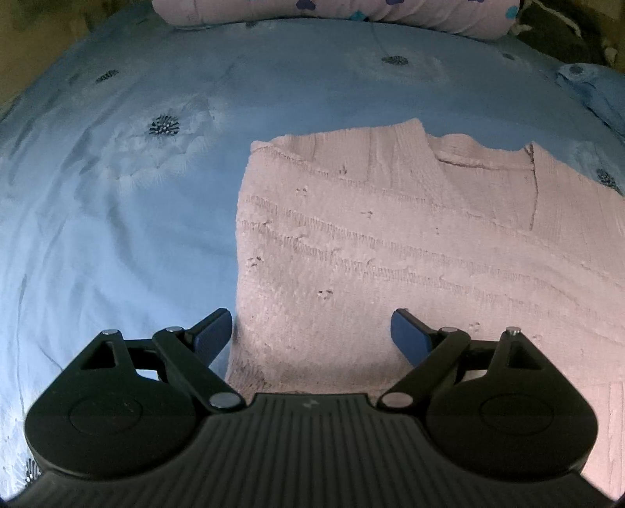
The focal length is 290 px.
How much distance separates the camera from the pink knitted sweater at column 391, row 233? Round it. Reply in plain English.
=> Its depth is about 8in.
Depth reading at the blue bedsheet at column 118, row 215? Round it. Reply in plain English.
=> It's roughly 9in from the lens.
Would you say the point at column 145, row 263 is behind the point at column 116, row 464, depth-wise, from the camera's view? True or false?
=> True.
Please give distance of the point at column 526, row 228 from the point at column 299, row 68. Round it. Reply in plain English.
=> Close to 14in.
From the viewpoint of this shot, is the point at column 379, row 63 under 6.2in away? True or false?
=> False.
